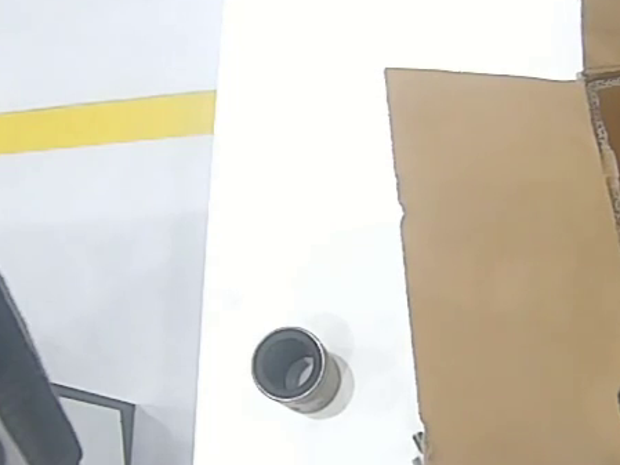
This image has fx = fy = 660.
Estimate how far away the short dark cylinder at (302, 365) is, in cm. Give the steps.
Actual span ≈ 4.8 cm
Opposite edges: (272, 398), (322, 345)
Span in pixels = √((322 - 272)² + (398 - 345)²) = 73 px
Depth = focal length · actual span / span in pixels = 660 · 4.8 / 73 = 43.4 cm
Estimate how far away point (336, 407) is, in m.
0.501
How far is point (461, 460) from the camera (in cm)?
29.2
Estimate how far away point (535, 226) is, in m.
0.340
